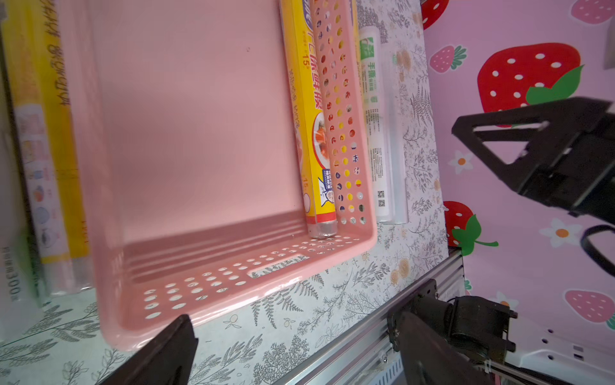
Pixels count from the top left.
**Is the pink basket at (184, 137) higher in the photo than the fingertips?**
yes

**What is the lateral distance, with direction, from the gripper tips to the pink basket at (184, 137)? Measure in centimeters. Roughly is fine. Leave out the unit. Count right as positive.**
-12

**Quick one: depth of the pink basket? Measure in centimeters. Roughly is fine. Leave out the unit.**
22

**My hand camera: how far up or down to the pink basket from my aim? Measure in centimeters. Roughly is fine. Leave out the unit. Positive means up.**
4

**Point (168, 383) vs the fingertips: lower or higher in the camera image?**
lower

